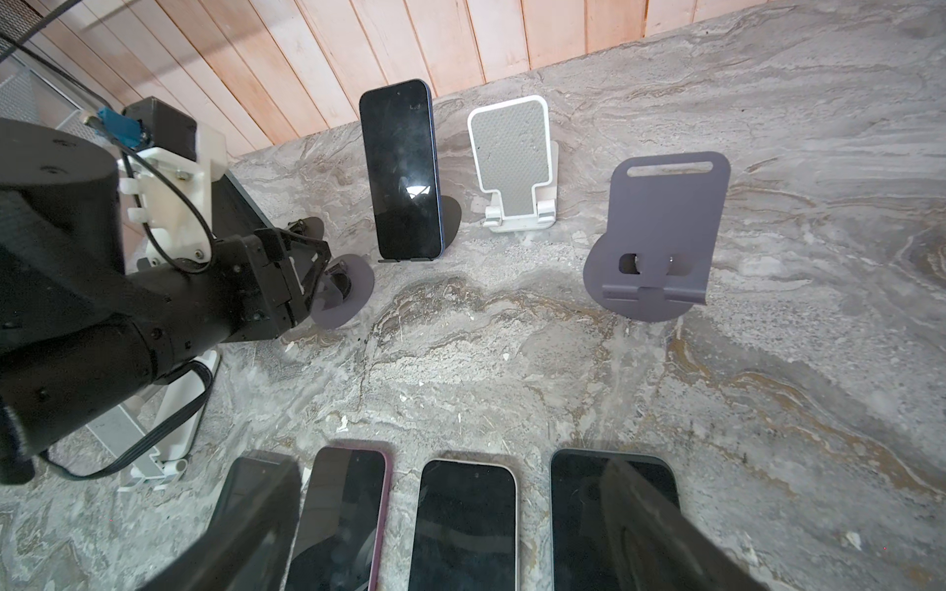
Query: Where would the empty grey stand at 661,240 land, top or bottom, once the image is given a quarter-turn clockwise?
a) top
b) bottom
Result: b)
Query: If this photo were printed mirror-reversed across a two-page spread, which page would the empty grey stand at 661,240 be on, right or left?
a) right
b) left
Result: b)
